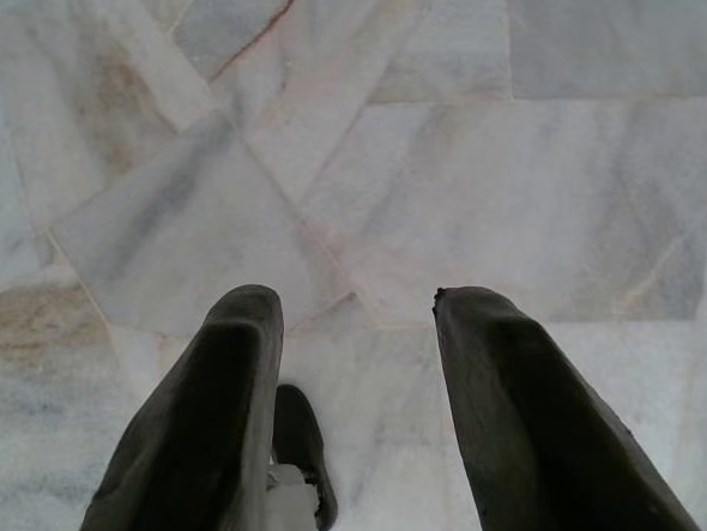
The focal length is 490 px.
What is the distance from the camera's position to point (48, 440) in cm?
66.8

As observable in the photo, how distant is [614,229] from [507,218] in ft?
0.495

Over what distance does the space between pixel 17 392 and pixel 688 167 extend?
1014 mm

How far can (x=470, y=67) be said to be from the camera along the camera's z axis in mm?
729

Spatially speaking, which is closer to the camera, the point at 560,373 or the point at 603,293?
the point at 560,373

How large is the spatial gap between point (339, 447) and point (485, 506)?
624mm

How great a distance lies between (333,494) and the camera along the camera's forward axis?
650 millimetres

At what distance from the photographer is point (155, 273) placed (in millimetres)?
695

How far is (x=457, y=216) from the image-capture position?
701 mm

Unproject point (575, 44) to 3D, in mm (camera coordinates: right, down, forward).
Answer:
(332, -330, 732)

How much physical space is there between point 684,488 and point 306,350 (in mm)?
536

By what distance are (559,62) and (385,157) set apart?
29.7cm

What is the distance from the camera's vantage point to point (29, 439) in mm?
669

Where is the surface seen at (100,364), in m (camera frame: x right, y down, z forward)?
(-0.361, 0.142, 0.680)

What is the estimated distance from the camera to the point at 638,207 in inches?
27.56

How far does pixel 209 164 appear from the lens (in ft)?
2.348

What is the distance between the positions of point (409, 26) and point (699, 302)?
0.575m

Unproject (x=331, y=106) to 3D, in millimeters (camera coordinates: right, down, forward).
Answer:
(-33, -238, 725)

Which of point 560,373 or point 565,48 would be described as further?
point 565,48

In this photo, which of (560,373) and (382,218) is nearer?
(560,373)

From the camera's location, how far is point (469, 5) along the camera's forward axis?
0.741 m
